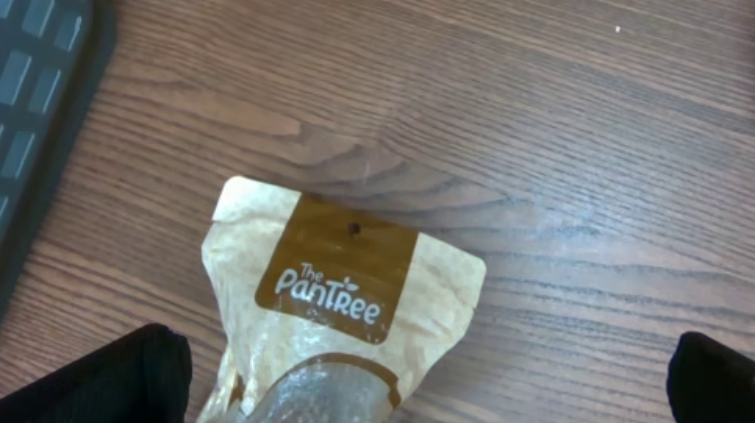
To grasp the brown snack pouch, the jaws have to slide left.
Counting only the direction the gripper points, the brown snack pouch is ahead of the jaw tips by 13.0 cm.
